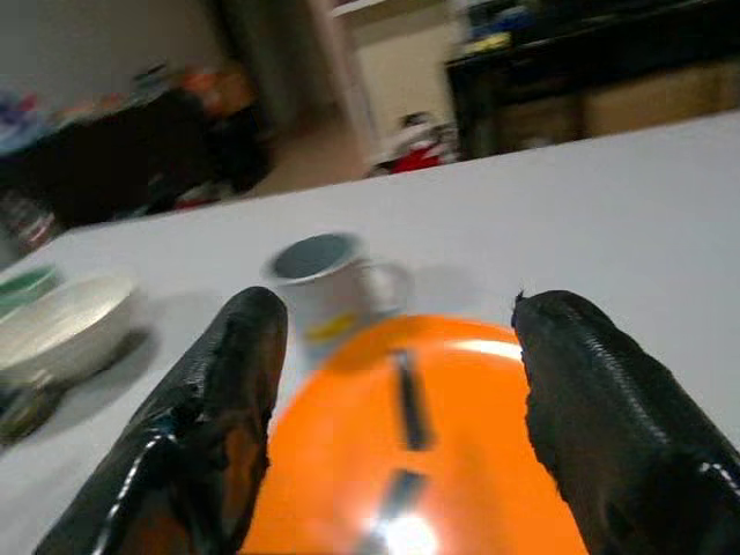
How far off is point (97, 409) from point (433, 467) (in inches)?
13.27

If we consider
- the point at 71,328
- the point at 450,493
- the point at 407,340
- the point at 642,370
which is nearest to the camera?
the point at 642,370

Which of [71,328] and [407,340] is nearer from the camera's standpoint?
[407,340]

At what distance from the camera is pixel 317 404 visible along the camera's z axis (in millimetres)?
350

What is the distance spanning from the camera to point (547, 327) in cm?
8.4

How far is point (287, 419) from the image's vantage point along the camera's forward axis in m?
0.34

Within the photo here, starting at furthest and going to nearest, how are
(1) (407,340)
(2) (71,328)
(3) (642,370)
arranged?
(2) (71,328) → (1) (407,340) → (3) (642,370)

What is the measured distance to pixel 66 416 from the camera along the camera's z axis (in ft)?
1.47

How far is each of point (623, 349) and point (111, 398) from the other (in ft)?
1.60

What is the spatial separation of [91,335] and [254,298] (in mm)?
440

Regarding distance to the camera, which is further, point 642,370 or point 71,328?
point 71,328

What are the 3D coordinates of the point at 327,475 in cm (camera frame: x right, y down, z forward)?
(-2.6, 12.8, 29.8)

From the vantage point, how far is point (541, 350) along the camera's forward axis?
3.32 inches

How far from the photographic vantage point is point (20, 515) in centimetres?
35.6

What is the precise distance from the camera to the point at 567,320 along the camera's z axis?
0.266 feet

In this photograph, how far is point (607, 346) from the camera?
7.1 cm

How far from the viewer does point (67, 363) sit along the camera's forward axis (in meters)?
0.45

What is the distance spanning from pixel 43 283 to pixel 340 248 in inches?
15.84

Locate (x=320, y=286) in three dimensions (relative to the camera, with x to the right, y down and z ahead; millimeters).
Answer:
(-37, 10, 366)

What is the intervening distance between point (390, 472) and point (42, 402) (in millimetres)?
370

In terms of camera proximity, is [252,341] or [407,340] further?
[407,340]

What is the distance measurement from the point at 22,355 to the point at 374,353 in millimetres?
387

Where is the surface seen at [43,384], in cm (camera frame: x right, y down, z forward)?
(-30.7, 10.5, 44.3)
